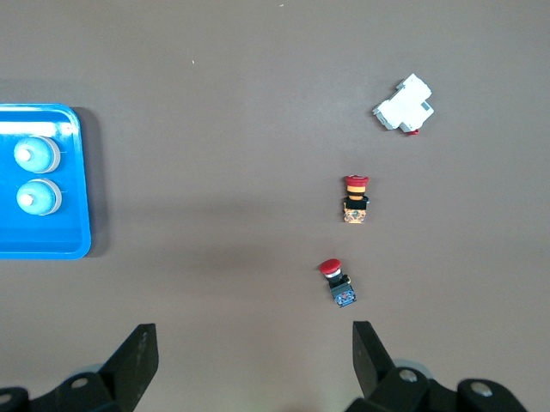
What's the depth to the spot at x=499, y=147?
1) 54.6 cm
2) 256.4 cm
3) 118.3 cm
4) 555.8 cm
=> 1
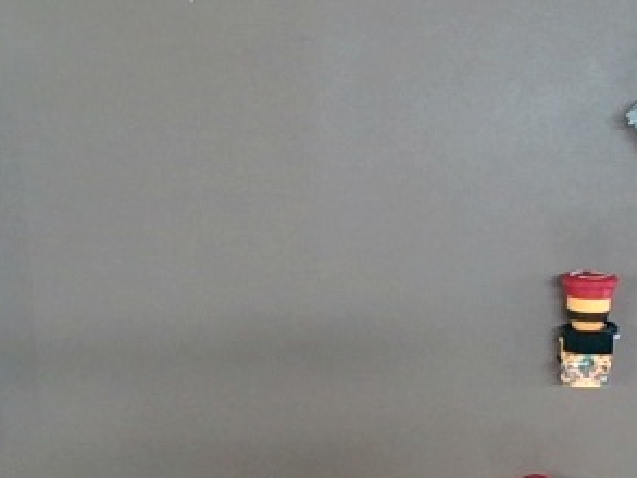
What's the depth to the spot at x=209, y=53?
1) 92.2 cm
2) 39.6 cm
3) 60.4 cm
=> 3
